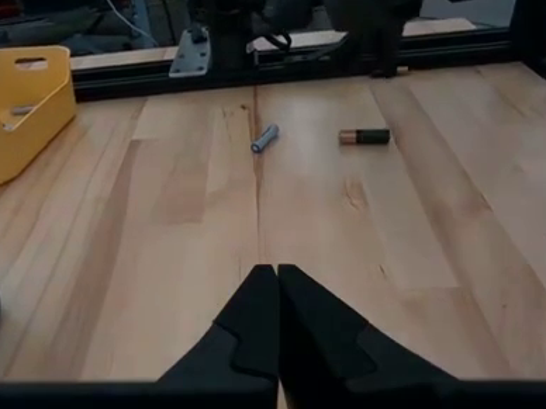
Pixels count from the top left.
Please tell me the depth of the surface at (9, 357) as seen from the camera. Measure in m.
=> 0.279 meters
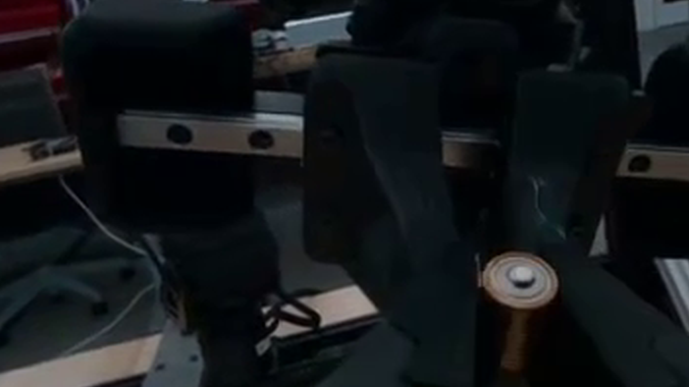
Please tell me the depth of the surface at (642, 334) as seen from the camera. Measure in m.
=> 0.067 meters
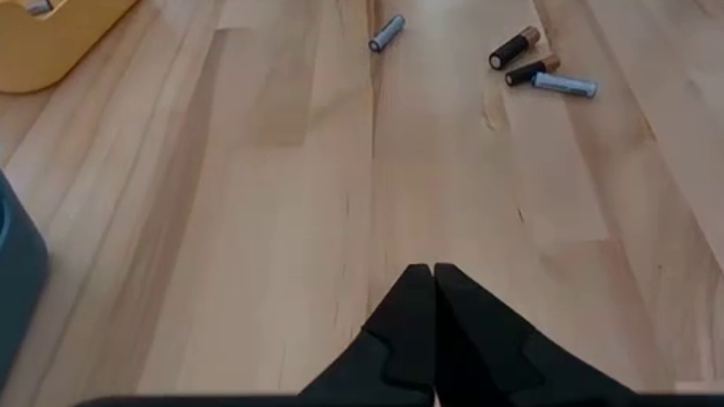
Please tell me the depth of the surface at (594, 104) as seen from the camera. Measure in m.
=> 0.346 meters
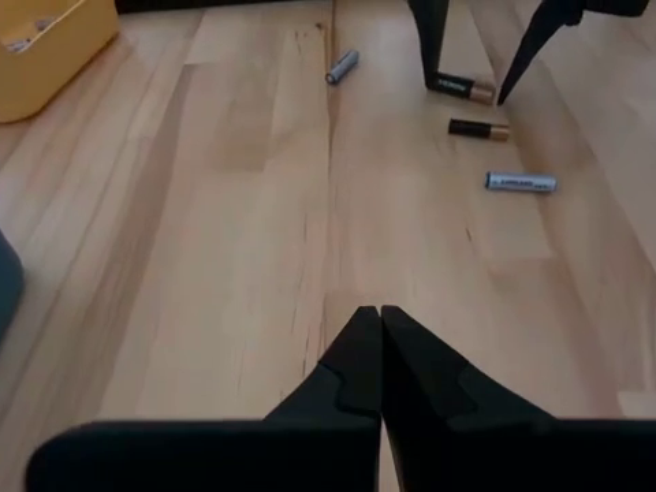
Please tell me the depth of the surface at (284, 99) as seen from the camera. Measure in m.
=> 0.369 meters
